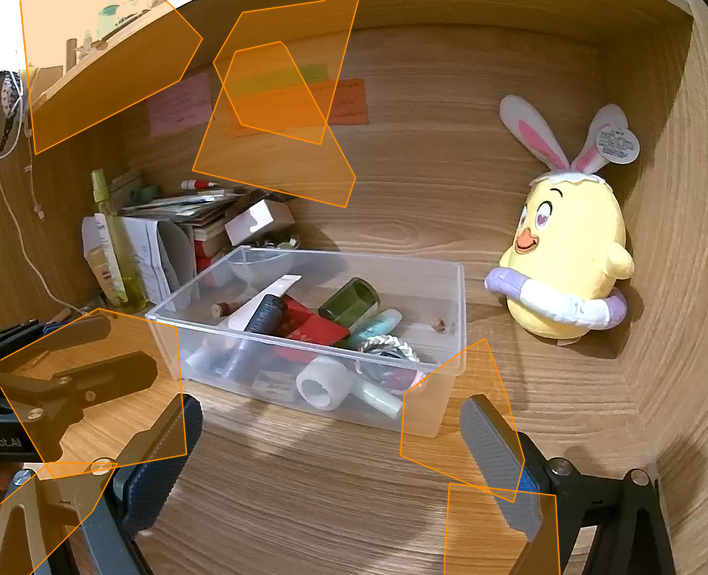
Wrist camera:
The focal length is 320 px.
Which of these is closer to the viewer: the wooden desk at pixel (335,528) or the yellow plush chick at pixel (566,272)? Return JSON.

{"estimate": "wooden desk"}

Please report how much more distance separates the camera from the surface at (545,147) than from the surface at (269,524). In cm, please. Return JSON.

{"estimate_cm": 14.2}

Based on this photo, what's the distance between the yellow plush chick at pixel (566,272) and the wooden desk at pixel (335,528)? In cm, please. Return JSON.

{"estimate_cm": 27.2}

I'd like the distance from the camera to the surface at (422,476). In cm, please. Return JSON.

{"estimate_cm": 18.8}

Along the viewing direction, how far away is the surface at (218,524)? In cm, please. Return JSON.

{"estimate_cm": 15.2}

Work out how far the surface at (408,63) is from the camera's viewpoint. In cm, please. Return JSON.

{"estimate_cm": 32.8}

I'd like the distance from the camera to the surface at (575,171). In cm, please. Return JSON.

{"estimate_cm": 26.3}

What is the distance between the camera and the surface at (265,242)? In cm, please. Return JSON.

{"estimate_cm": 42.8}

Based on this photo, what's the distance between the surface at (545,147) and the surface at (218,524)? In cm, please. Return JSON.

{"estimate_cm": 46.1}

